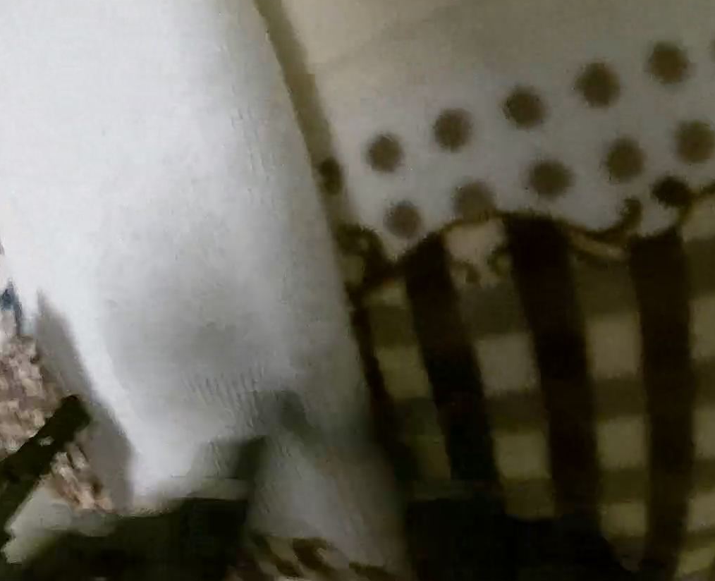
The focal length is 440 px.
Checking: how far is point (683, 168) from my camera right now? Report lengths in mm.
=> 77 millimeters or so.
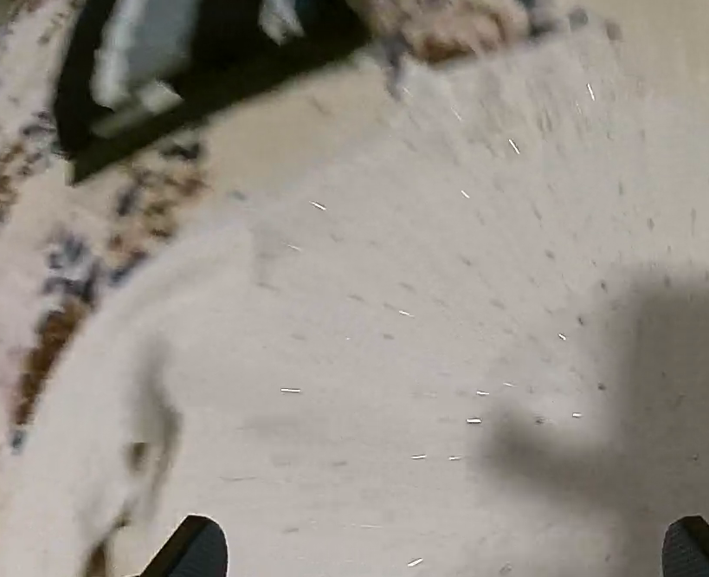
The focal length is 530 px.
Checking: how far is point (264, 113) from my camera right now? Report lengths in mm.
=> 386 millimeters or so.
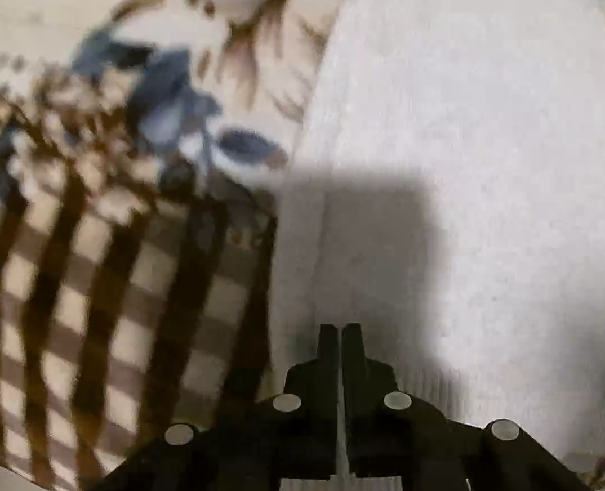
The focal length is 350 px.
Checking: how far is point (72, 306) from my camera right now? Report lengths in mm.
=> 104 millimeters or so.
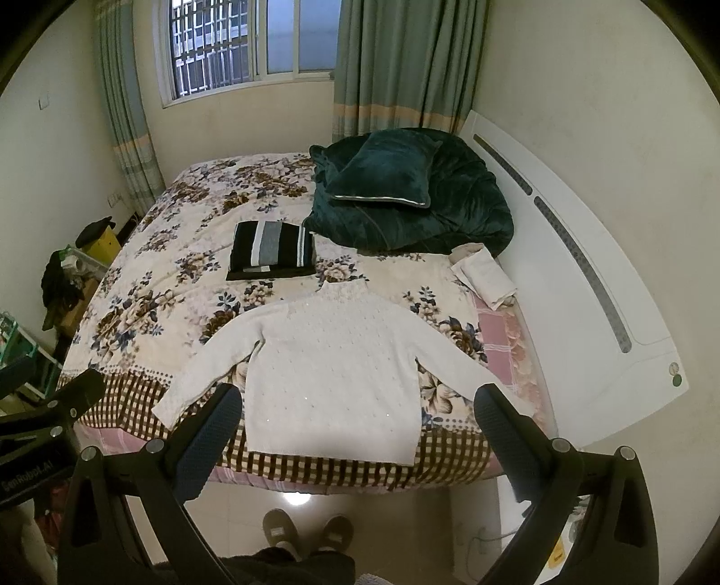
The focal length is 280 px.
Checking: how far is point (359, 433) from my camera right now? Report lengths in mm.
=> 602 millimeters or so.
